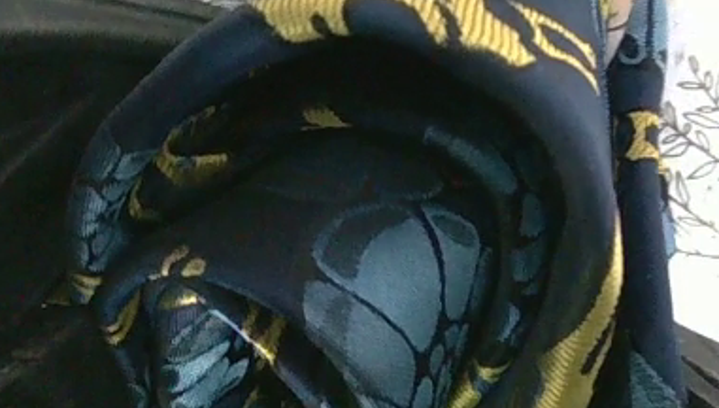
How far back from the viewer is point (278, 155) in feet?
0.332

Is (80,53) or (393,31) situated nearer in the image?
(393,31)

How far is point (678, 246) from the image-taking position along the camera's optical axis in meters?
0.142

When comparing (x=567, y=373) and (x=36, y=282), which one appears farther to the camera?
(x=36, y=282)

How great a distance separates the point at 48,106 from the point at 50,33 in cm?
1.3

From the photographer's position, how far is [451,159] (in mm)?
96

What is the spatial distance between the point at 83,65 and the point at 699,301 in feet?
0.363

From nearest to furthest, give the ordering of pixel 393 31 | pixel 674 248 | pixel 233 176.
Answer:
1. pixel 393 31
2. pixel 233 176
3. pixel 674 248

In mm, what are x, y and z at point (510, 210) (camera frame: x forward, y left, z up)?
(95, -17, -1)

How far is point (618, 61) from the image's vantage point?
123mm

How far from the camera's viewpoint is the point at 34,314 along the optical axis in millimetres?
114

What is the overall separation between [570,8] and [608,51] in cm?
3.9

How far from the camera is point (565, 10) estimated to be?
88 mm

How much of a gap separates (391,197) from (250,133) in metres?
0.020

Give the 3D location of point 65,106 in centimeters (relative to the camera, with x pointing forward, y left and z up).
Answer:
(10.9, 4.0, 1.3)

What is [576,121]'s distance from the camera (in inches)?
3.02

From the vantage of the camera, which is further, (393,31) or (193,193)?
(193,193)

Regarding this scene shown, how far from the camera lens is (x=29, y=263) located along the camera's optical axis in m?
0.118

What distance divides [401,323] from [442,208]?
15 millimetres

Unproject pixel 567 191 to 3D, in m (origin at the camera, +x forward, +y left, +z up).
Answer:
(0.081, -0.020, 0.001)

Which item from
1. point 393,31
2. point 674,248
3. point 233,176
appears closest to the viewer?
point 393,31

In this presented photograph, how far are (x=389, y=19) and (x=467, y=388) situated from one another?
46 millimetres

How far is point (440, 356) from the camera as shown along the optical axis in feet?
0.310
